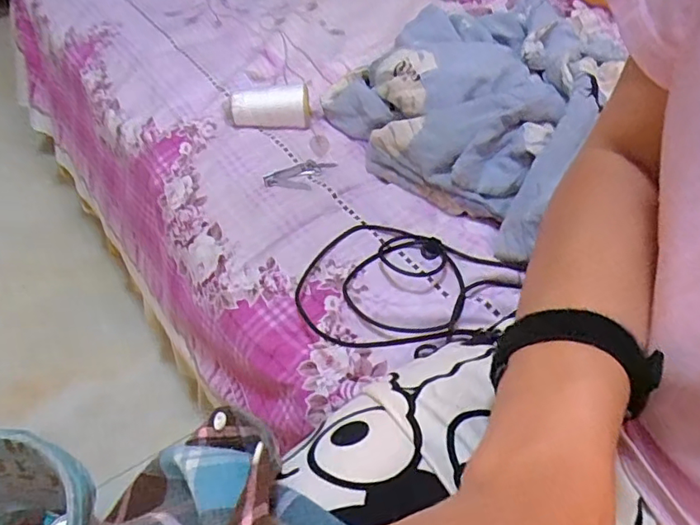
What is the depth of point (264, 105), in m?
0.74
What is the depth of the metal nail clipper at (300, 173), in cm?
70.3
